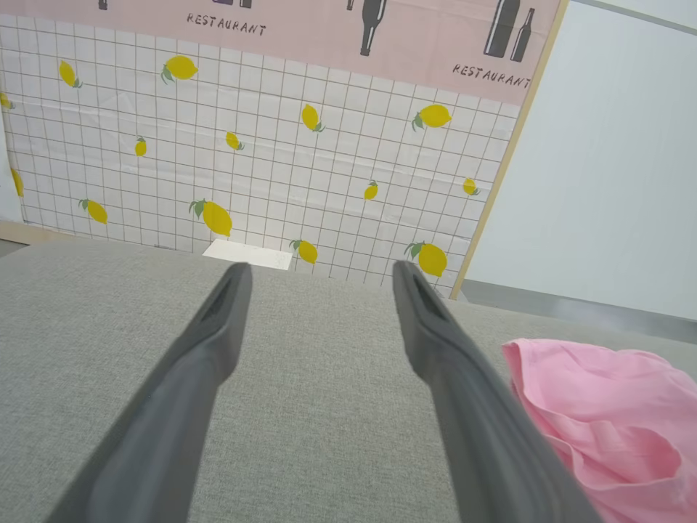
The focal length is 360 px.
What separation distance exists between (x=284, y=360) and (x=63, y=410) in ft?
0.523

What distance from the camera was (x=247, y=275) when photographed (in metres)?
0.099

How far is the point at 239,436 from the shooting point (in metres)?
0.228

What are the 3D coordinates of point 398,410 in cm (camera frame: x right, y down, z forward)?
(3.7, 11.3, 27.8)

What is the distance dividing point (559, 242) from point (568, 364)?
949mm

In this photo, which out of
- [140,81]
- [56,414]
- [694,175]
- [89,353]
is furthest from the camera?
[694,175]

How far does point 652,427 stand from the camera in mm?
249

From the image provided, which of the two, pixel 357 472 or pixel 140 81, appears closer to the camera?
pixel 357 472

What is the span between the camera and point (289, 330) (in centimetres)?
33.2

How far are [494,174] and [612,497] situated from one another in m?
0.768

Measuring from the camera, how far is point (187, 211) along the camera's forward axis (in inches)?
35.55

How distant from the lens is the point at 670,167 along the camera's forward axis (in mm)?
1002

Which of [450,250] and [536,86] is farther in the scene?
[450,250]

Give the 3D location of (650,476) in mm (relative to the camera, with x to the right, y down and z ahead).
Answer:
(183, 131, 228)

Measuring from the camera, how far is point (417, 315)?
86mm

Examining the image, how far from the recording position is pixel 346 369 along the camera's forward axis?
0.303 meters

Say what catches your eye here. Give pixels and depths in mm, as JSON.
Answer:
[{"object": "garment", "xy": [635, 420], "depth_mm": 253}]

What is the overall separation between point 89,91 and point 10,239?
567mm
